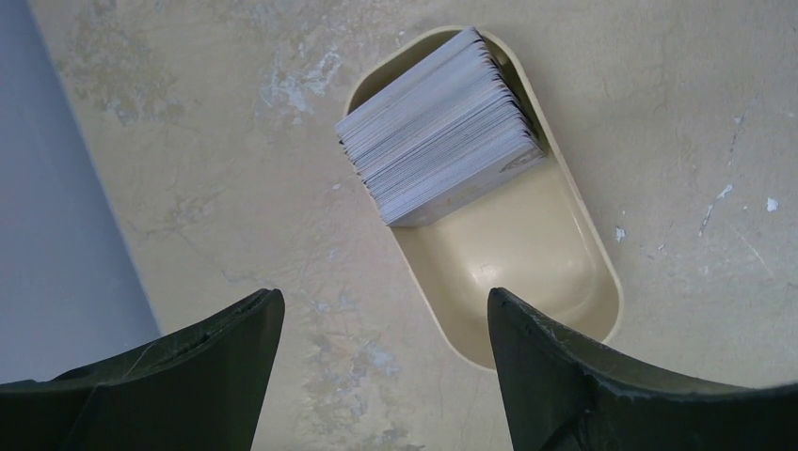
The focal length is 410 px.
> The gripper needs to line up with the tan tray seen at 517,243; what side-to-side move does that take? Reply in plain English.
7.8 centimeters right, roughly.
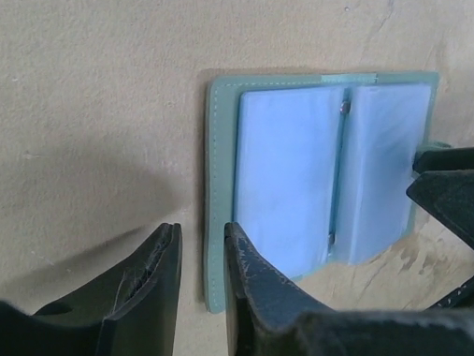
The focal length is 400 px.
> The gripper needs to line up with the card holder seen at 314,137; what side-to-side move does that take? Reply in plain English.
5.0 centimeters right, roughly.
